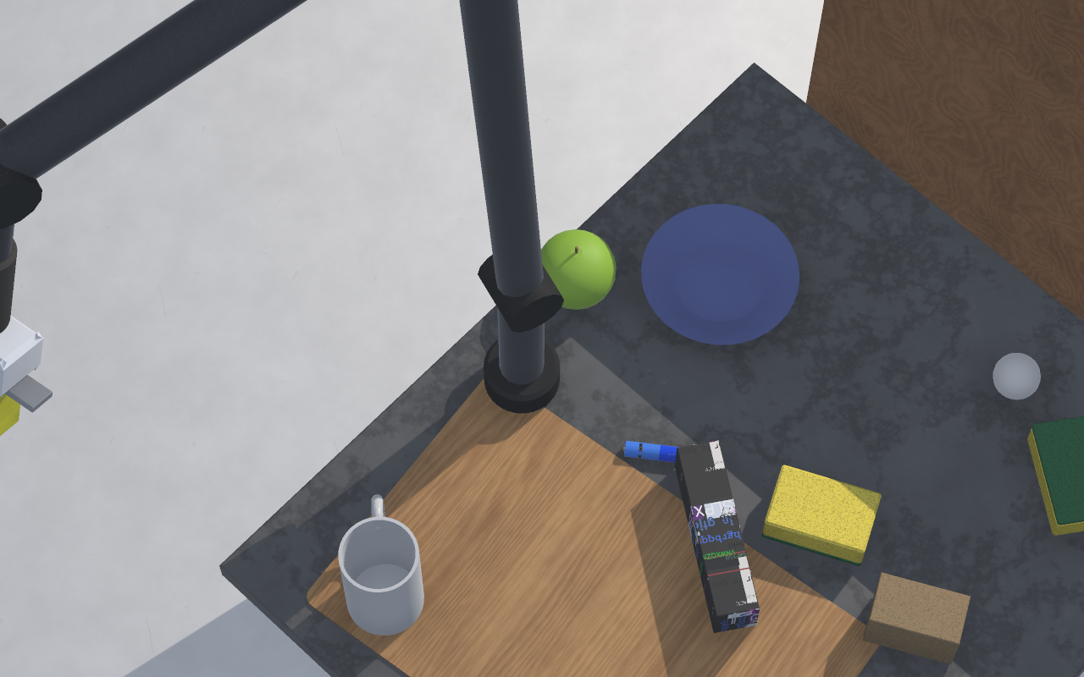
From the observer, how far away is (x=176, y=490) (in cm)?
308.5

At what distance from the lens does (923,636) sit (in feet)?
7.53

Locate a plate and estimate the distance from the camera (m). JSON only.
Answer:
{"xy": [720, 274], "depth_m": 2.499}

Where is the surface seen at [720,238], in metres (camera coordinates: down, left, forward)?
(-0.094, -0.167, 2.513)

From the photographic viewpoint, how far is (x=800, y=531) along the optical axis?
2.35 metres

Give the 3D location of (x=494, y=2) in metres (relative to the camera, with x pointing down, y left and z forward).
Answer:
(-0.228, 0.032, 1.824)

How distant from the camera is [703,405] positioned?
2.44m

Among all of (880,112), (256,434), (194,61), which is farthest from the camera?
(256,434)

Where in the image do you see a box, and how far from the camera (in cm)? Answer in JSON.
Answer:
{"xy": [716, 536], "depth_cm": 234.1}

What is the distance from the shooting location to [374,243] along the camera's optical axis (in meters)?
3.22

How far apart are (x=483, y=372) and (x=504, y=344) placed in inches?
3.07

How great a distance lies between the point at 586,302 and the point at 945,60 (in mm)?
444

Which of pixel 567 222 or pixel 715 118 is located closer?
pixel 715 118

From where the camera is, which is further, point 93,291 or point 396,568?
point 93,291

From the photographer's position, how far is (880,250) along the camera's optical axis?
251.5 cm

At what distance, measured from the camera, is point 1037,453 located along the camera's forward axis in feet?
7.87

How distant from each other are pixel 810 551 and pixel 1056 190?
0.48 m

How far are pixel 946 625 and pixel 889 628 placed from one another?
0.05m

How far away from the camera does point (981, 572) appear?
2.38 meters
